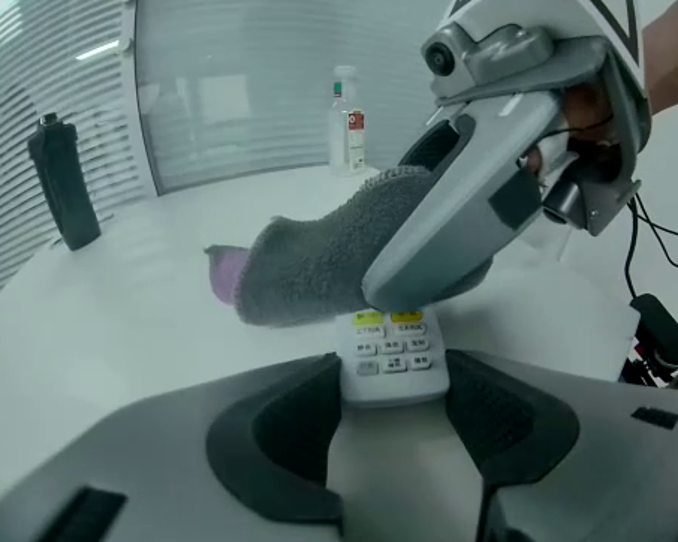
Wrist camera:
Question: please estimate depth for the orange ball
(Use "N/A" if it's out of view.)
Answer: N/A

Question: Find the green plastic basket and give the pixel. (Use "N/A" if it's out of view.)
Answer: N/A

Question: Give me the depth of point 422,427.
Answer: Roughly 8.9 centimetres.

